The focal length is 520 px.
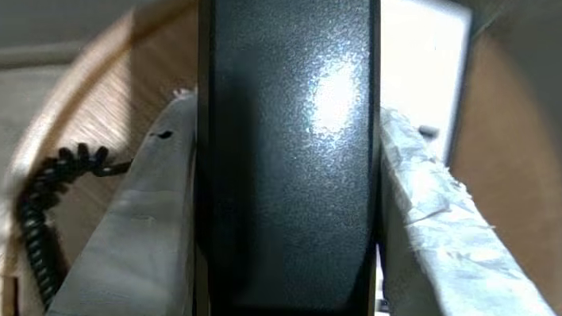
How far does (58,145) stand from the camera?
0.947 feet

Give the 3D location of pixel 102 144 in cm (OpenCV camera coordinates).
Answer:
(-10.7, -0.8, 30.1)

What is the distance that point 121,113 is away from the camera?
30.6 centimetres

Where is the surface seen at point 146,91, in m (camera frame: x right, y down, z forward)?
(-0.083, -0.041, 0.311)

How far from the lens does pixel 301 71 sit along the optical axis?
0.094m

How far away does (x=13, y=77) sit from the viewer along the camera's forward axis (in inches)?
28.46

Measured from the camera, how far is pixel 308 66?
94mm

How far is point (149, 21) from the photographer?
0.308 m

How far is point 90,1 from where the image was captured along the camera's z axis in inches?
22.27

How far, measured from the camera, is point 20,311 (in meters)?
0.271

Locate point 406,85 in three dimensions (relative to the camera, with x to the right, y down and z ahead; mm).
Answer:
(76, -45, 323)

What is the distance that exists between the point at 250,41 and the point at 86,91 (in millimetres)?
233

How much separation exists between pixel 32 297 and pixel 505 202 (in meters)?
0.346

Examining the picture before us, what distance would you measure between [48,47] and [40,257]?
0.534m

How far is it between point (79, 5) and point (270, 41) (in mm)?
558

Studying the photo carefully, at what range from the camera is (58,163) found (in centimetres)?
28.2

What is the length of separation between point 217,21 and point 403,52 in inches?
9.86

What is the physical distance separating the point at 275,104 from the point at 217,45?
0.015m
